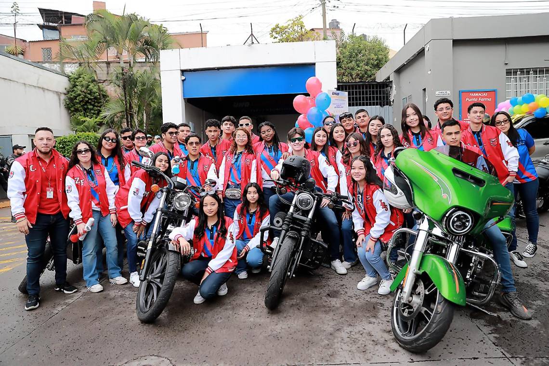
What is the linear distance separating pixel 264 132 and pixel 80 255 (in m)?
2.78

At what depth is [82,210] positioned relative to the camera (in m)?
3.96

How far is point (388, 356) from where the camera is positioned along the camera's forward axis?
2621 millimetres

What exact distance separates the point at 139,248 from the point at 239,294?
109 centimetres

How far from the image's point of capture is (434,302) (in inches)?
101

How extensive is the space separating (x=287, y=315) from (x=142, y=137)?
309cm

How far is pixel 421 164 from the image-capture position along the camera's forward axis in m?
2.59

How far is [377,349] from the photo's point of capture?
2.73 metres

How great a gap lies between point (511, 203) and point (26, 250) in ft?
22.2

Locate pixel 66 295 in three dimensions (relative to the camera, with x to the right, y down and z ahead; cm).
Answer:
(-223, 121, 400)

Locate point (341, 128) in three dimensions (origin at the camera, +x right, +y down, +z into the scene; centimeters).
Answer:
(90, -73, 501)

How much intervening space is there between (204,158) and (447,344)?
343cm

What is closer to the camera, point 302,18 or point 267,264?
point 267,264

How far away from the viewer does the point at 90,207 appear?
13.2ft

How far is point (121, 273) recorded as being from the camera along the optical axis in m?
4.47

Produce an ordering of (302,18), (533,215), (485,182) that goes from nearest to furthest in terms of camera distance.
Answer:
(485,182) < (533,215) < (302,18)

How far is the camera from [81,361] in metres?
2.75

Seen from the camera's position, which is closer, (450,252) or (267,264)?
(450,252)

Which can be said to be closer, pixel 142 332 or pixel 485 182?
pixel 485 182

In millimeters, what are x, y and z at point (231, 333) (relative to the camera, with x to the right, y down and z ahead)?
(-350, 1224, 3027)

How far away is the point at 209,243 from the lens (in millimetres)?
3773

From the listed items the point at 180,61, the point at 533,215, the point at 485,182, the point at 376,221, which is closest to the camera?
the point at 485,182

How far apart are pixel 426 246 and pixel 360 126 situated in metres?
3.19
